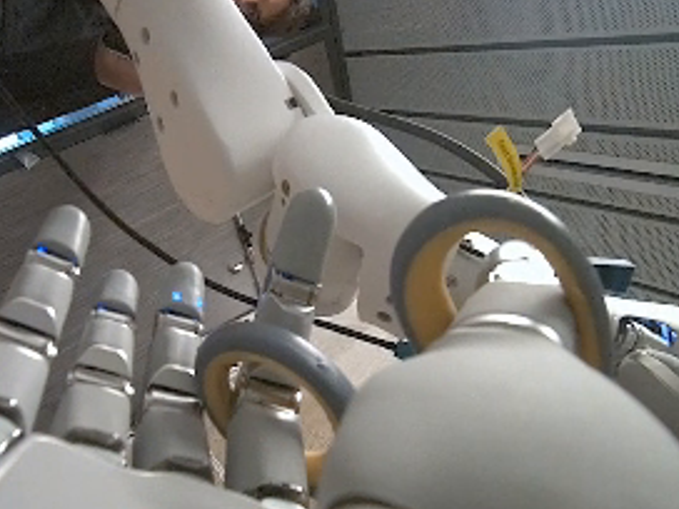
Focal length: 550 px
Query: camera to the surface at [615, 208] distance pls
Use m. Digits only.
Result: 1.65
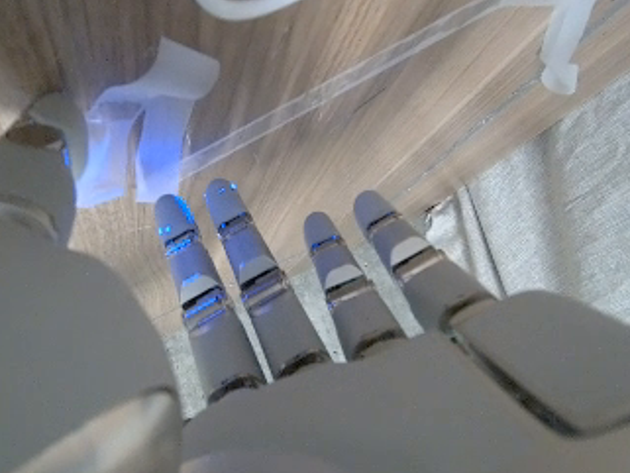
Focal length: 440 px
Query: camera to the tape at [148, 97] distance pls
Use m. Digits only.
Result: 0.14
